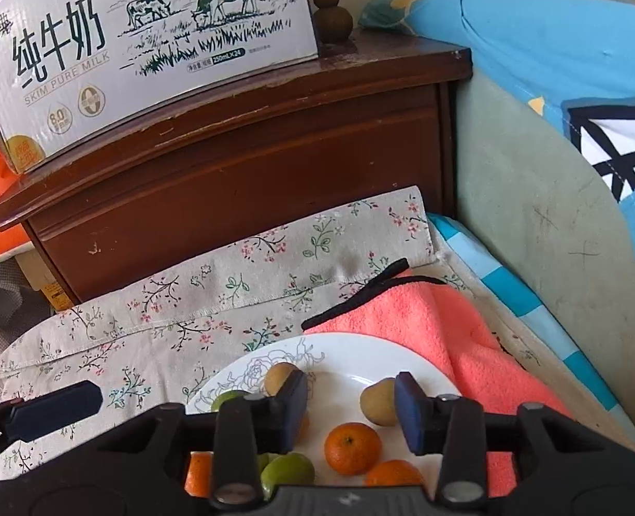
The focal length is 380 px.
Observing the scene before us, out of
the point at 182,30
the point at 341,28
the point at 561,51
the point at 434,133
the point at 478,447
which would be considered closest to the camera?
the point at 478,447

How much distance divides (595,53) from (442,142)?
0.215 metres

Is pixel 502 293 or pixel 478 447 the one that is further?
pixel 502 293

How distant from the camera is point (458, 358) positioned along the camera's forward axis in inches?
8.98

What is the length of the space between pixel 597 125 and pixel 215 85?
1.029 feet

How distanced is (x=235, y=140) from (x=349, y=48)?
167 mm

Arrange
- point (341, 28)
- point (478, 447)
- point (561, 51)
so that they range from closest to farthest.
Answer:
1. point (478, 447)
2. point (561, 51)
3. point (341, 28)

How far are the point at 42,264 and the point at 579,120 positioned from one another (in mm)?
634

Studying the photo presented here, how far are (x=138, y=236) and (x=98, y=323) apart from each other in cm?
9.9

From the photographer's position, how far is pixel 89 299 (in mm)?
381

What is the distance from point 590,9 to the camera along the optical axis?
152mm

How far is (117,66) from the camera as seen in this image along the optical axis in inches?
11.78

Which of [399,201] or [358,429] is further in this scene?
[399,201]

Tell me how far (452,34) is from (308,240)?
24.6 centimetres

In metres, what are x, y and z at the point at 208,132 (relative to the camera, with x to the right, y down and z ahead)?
(-0.091, -0.104, 0.299)

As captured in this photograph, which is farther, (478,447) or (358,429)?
(358,429)

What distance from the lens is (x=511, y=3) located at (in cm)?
21.9

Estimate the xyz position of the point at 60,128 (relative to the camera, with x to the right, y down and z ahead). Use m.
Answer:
(-0.263, -0.136, 0.314)

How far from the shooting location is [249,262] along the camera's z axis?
1.143 ft

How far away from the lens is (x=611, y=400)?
19.4cm

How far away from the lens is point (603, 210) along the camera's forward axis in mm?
189

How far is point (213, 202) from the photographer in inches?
13.76

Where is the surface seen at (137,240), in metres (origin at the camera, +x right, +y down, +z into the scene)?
(-0.179, -0.020, 0.354)
